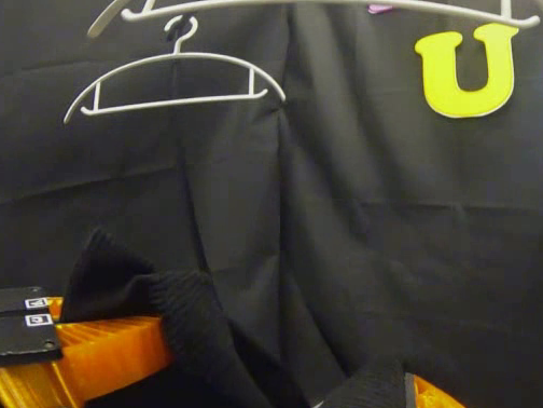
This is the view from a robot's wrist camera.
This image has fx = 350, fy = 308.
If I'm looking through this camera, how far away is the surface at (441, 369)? 0.834 metres
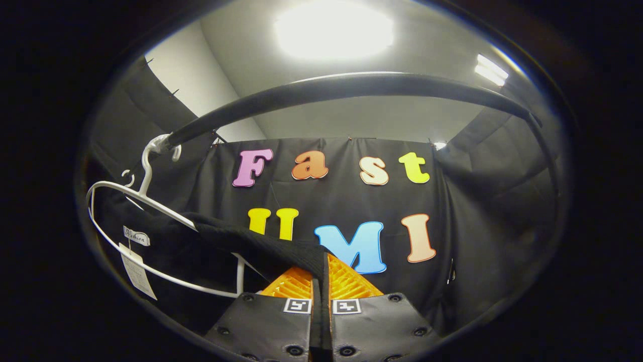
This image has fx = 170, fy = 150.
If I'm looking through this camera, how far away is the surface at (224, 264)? 0.132 metres
